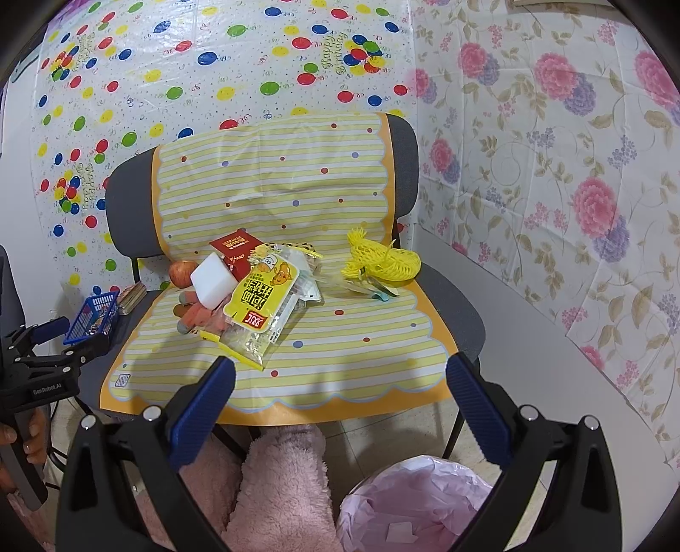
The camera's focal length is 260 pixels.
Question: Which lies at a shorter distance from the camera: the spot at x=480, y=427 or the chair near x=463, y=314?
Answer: spot at x=480, y=427

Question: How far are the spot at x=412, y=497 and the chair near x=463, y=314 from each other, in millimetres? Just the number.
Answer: 374

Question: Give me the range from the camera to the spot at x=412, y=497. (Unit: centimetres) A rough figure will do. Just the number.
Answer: 38

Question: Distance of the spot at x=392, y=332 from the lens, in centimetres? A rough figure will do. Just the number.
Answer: 39

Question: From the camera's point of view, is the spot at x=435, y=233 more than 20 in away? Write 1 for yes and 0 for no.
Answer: 1

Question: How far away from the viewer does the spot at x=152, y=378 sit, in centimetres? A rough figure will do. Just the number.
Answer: 31

